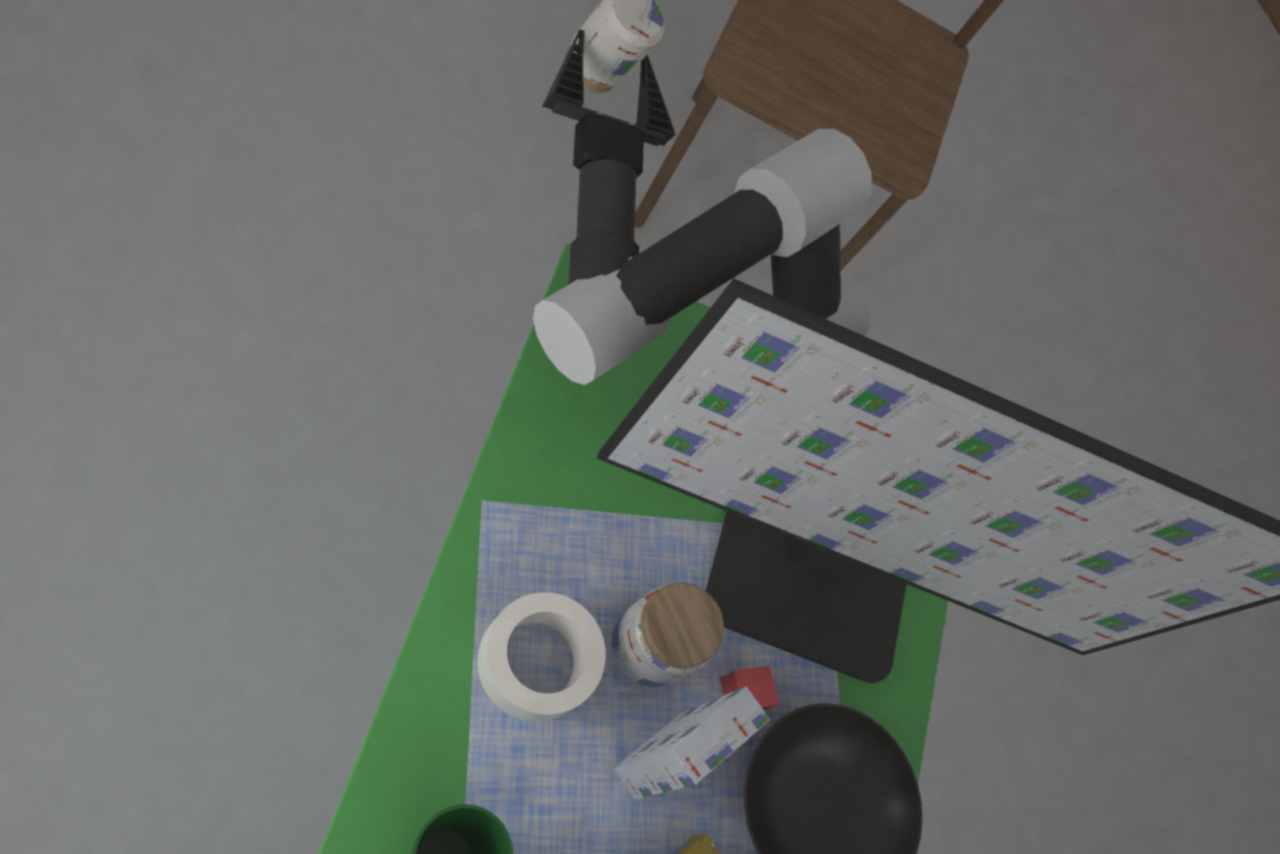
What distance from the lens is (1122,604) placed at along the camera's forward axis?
1008 millimetres

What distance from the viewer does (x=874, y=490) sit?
3.113 feet

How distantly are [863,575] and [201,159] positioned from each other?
147.3 cm

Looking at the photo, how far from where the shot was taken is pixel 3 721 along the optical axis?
1567 mm

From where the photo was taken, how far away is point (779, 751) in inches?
42.55

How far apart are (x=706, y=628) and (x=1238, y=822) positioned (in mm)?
1705

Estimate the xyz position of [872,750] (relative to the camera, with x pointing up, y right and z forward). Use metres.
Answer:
(-0.326, 0.234, 1.097)

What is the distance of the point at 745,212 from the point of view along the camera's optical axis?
0.946 meters

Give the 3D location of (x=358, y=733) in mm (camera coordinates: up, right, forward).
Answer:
(-481, -442, 1709)

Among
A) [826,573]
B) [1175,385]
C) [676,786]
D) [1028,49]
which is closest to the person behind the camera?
[676,786]

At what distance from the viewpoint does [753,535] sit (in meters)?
1.167

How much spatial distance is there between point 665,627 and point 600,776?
16.2cm

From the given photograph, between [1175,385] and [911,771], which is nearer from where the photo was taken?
[911,771]

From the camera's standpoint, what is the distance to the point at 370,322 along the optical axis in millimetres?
1977

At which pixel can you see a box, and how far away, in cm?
(692, 744), 89.9 cm

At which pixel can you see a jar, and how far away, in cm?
(618, 40), 101.6 cm

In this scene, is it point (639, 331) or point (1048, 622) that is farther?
point (1048, 622)

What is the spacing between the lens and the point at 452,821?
0.932 m

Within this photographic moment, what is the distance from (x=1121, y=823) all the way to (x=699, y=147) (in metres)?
1.602
